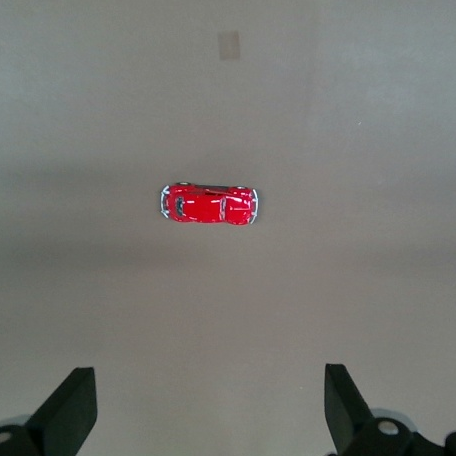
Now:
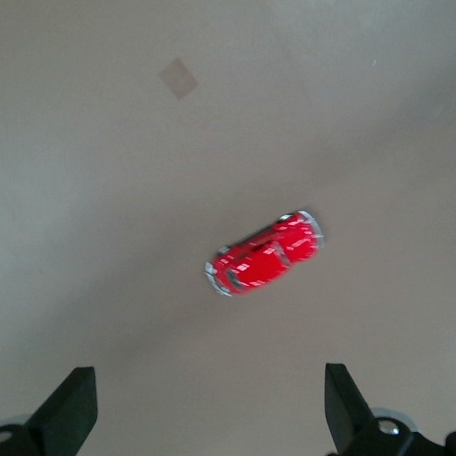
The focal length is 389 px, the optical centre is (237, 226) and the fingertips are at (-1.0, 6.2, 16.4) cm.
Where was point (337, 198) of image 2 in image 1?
[282, 196]
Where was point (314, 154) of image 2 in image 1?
[285, 156]
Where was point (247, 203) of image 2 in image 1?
[220, 161]
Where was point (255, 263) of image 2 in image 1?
[200, 203]
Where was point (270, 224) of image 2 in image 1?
[226, 185]
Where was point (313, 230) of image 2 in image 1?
[253, 207]
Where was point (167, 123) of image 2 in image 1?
[202, 69]
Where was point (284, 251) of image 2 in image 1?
[225, 208]
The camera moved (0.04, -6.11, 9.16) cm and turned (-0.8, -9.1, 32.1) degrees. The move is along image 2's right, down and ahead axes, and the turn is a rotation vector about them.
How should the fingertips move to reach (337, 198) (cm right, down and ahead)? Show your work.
Match in image 1: (282, 196)
Lens distortion: small
With the camera's turn undone = (282, 196) rotated by (0.8, 9.1, -32.1) degrees = (318, 153)
Shift in y = 153 - 198 = -45 px
Pixels from centre = 153 - 226 = -73 px
Depth = (focal length * move down - pixels from centre * move ahead) / shift = (389 * (-6.11) - (-73) * 9.16) / (-45) = (-2376.79 - (-668.68)) / (-45) = -1708.11 / (-45) = 38.0 cm
Right of the camera = (x - centre x) * depth / focal length = (337 - 237) * 38.0 / 389 = 9.8 cm
Down from the camera = (y - centre y) * depth / focal length = (198 - 226) * 38.0 / 389 = -2.7 cm
Offset = (right, down, depth) - fingertips = (9.8, -2.7, 38.0) - (-1.0, 6.2, 16.4) = (10.8, -8.9, 21.6) cm
Is that point where the fingertips would close? no
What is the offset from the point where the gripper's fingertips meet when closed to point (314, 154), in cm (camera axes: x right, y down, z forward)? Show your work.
Match in image 1: (285, 156)
Lens distortion: small
With the camera's turn undone = (285, 156) rotated by (0.8, 9.1, -32.1) degrees = (298, 117)
Shift in y = 117 - 154 = -37 px
Pixels from centre = 117 - 226 = -109 px
Depth = (focal length * move down - pixels from centre * move ahead) / shift = (389 * (-6.11) - (-109) * 9.16) / (-37) = (-2376.79 - (-998.44)) / (-37) = -1378.35 / (-37) = 37.3 cm
Right of the camera = (x - centre x) * depth / focal length = (314 - 237) * 37.3 / 389 = 7.4 cm
Down from the camera = (y - centre y) * depth / focal length = (154 - 226) * 37.3 / 389 = -6.9 cm
Offset = (right, down, depth) - fingertips = (7.4, -6.9, 37.3) - (-1.0, 6.2, 16.4) = (8.4, -13.1, 20.9) cm
Is that point where the fingertips would close? no
